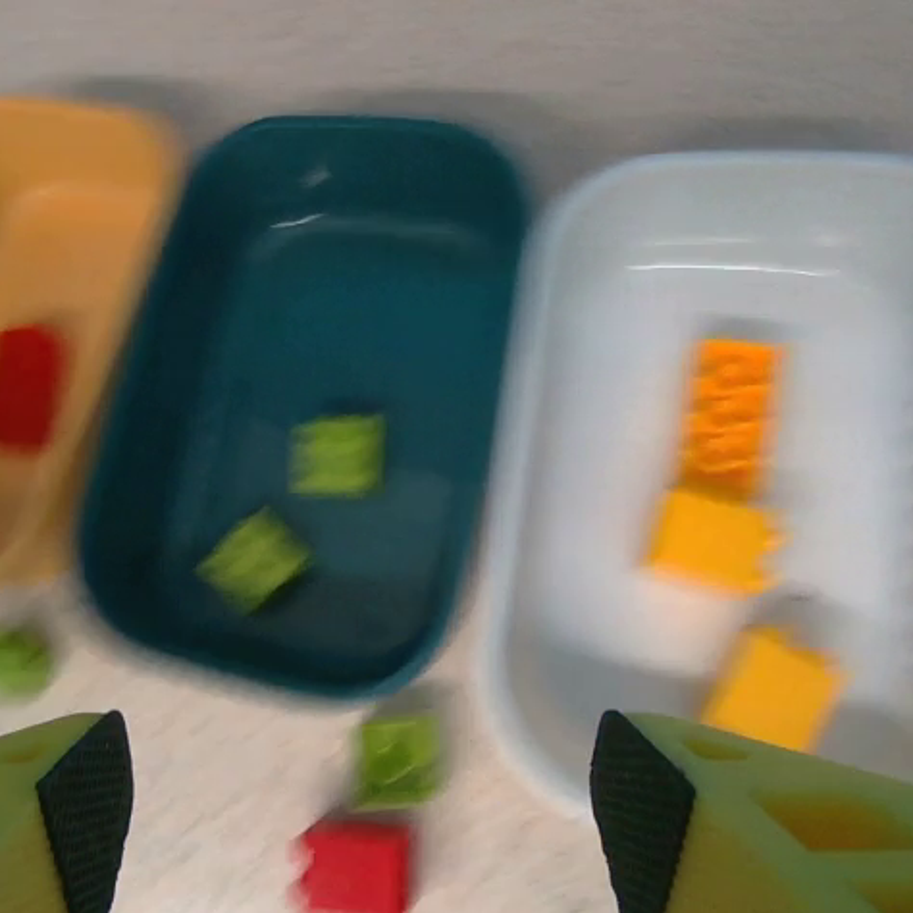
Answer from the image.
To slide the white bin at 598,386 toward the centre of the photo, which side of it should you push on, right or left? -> right
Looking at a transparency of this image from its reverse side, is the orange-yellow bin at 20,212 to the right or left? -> right
